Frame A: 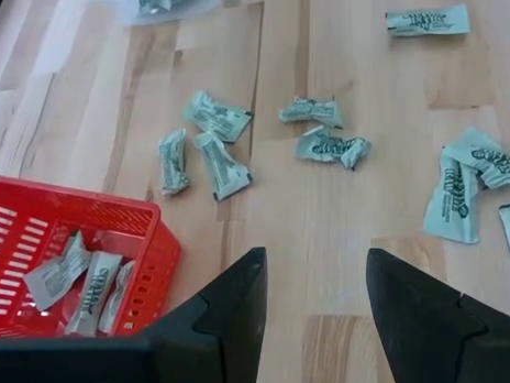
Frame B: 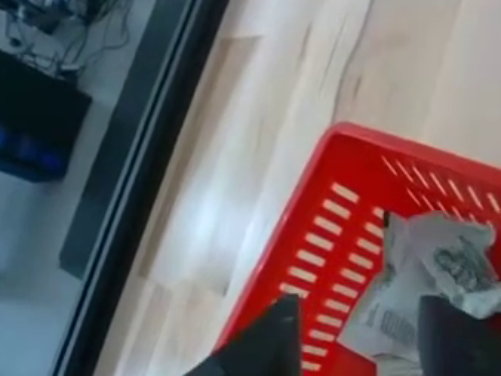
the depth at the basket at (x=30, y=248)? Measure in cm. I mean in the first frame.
27.8 centimetres
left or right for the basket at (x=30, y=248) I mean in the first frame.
Left
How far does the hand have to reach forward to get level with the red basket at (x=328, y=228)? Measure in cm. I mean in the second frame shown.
7.6 centimetres
